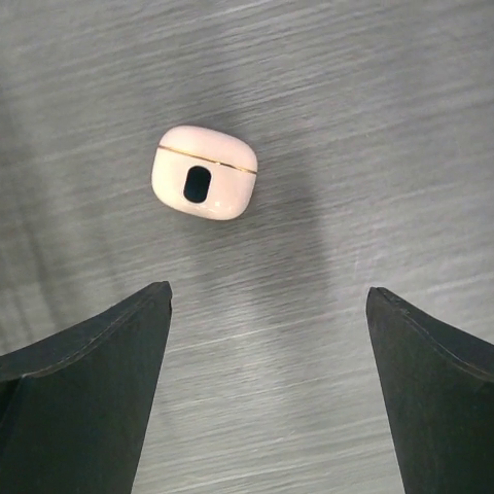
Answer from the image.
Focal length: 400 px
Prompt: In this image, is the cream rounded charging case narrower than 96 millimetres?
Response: yes

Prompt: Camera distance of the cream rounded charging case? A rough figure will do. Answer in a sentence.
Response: The cream rounded charging case is at a depth of 204 millimetres.

